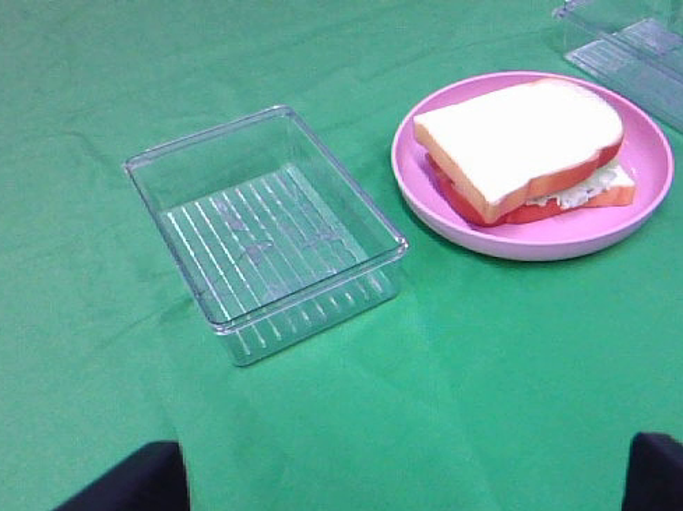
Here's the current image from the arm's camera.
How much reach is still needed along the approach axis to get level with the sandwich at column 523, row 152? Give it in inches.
15.8 inches

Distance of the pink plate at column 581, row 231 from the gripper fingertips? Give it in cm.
41.3 centimetres

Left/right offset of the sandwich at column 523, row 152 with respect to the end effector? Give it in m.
Right: 0.092 metres

